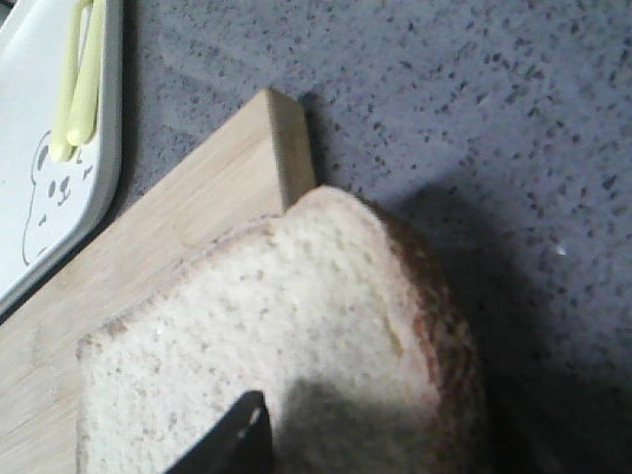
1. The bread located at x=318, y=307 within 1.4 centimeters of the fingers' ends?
No
